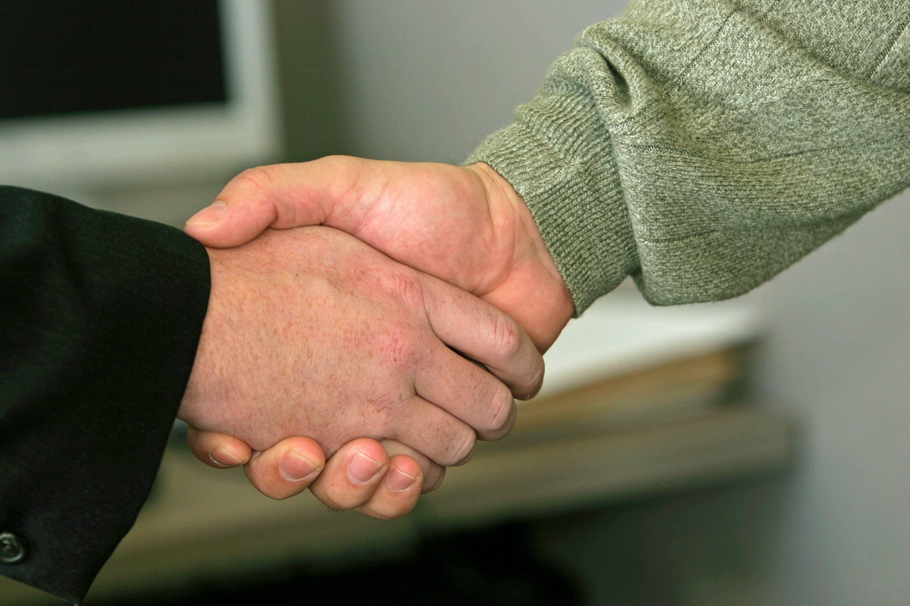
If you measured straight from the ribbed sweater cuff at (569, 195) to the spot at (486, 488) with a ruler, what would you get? Approx. 22.3 cm
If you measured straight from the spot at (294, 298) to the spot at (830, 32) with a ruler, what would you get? Approx. 21.5 cm
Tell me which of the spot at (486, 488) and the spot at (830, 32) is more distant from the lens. The spot at (486, 488)
